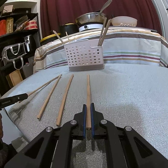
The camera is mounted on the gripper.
Say which is nearer to the lens: the perforated pink holder at (84, 57) or the striped cloth at (132, 51). Return JSON.
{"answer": "perforated pink holder"}

How much depth separates pixel (136, 108) from pixel (141, 81)? [cm] Return JSON.
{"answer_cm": 7.8}

How far is pixel (76, 101) from me, looking through this camera? [cm] Return JSON.
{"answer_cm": 17.8}

Depth reading at pixel (106, 116)? [cm] Return JSON.
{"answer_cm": 12.5}

If I'm looking through this camera, how far away is pixel (120, 64)? [cm] Return JSON.
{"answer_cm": 36.9}

The perforated pink holder at (84, 57) to the striped cloth at (132, 51), how far? [cm] Return JSON.
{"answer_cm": 32.0}

How far away does pixel (99, 24) sit from the point where this was shot? [cm] Return JSON.
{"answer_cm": 53.6}

How far off is pixel (82, 84) from whoever took this picture? [cm] Return JSON.
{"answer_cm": 24.6}

